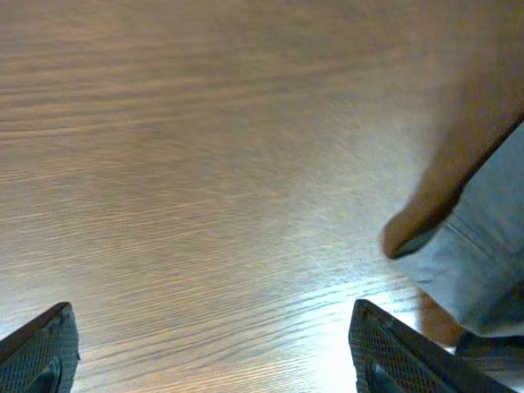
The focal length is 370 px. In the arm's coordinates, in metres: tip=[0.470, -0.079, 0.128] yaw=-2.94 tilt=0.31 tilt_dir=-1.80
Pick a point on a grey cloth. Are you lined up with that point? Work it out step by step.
Grey cloth: at (492, 263)
Going straight down, the gripper lands at: (184, 207)
Gap right in the picture ≈ 0.229 m
Gap up in the picture ≈ -0.047 m
Picture right, in the arm's axes = (cos(yaw), sin(yaw)) = (cos(-2.94), sin(-2.94)) = (-0.980, -0.200)
Picture up, in the arm's axes = (-sin(yaw), cos(yaw)) = (0.200, -0.980)
Move = gap right × picture right + gap up × picture up = 0.229 × (-0.980, -0.200) + (-0.047) × (0.200, -0.980) = (-0.234, 0.000) m
Goal = tip + move = (0.470, -0.079) + (-0.234, 0.000) = (0.236, -0.079) m
Length of the move = √((-0.234)² + 0.000²) = 0.234 m
Lined up (within 0.02 m)? 0.234 ≥ 0.02, so no
